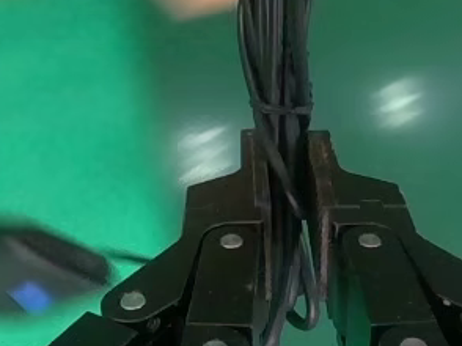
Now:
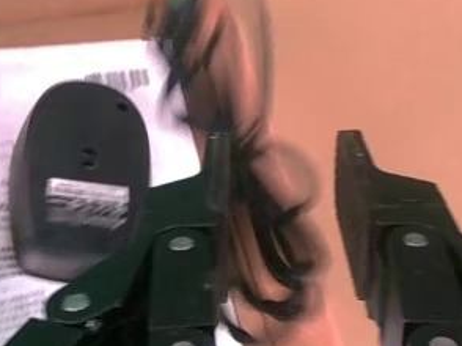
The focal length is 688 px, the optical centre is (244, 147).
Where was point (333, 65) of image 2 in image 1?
out of view
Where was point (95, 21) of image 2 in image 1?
out of view
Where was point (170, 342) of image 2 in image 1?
on the gripper
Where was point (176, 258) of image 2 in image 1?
on the gripper
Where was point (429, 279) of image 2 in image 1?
on the gripper
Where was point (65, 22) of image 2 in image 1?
out of view
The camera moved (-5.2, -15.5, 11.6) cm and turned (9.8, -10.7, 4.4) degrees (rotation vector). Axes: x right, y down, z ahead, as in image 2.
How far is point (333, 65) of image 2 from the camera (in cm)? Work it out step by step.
In image 1: out of view, so can't triangulate
Estimated depth ≈ 37.3 cm
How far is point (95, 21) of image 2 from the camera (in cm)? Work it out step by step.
In image 1: out of view, so can't triangulate
Estimated depth ≈ 36.2 cm
